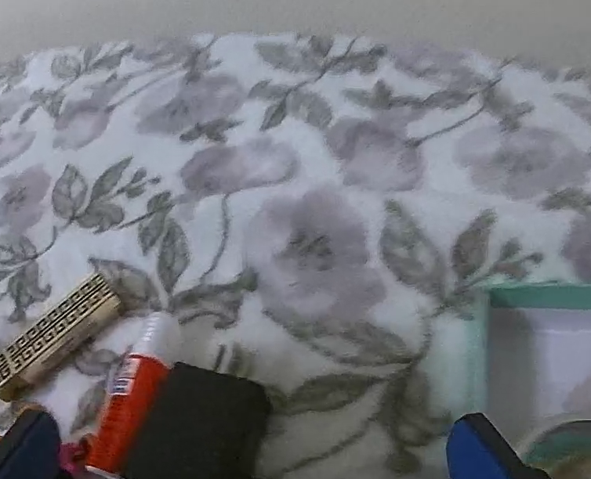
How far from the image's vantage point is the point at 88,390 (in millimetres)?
198

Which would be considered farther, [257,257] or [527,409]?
[257,257]

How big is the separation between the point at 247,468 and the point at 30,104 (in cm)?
35.2

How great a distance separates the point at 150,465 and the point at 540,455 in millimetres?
132

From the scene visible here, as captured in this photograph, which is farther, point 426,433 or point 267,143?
point 267,143

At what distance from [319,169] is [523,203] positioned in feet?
0.355

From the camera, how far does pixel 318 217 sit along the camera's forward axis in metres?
0.231

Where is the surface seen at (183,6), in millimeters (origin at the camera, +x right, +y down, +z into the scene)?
(-90, -201, 370)

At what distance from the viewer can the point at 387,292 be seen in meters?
0.207

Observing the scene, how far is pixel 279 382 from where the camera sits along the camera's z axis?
0.191 meters

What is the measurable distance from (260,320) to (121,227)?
0.097m

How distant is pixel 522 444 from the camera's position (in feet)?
0.432

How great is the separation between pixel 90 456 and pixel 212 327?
0.257 feet

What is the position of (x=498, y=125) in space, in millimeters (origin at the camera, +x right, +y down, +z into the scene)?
(118, -67, 258)

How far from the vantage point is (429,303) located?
202 millimetres

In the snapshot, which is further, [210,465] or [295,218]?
[295,218]

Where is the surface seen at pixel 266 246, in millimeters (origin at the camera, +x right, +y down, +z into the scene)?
(-14, 4, 230)

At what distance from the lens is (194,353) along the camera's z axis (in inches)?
8.02

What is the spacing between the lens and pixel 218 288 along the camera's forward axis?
0.727 feet

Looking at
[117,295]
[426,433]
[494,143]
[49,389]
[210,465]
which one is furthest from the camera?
[494,143]

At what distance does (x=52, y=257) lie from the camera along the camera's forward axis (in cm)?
24.8

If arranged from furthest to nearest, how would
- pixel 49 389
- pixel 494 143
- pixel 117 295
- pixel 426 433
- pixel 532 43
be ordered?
pixel 532 43 > pixel 494 143 > pixel 117 295 > pixel 49 389 > pixel 426 433

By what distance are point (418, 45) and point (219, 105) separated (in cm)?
14.5
